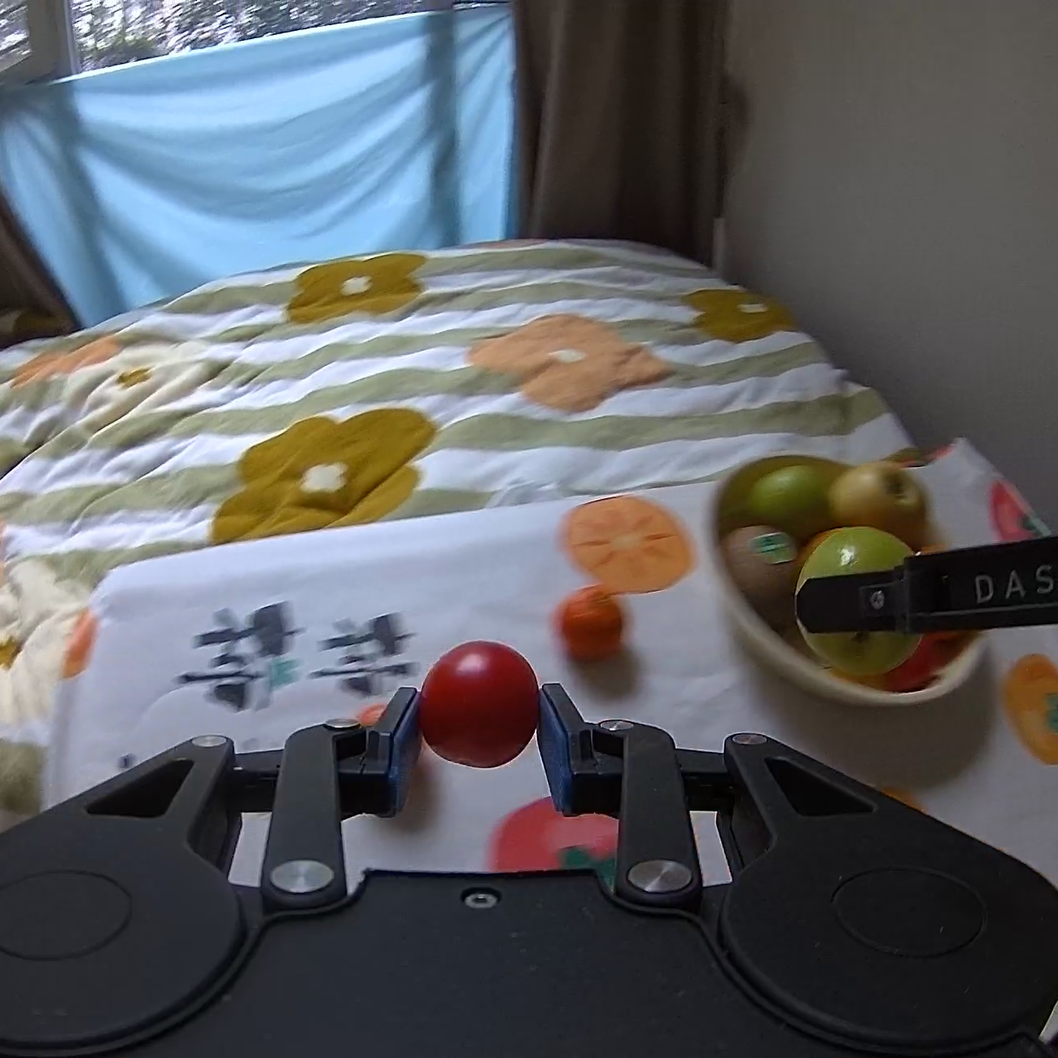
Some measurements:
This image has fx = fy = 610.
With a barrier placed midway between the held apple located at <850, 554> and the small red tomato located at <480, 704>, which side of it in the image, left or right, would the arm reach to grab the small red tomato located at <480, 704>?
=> left
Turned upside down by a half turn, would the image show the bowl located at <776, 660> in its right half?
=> no
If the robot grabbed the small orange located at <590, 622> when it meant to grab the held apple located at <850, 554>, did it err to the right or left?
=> left
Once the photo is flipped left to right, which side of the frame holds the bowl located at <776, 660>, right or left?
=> left
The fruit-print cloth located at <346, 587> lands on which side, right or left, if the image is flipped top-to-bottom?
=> left
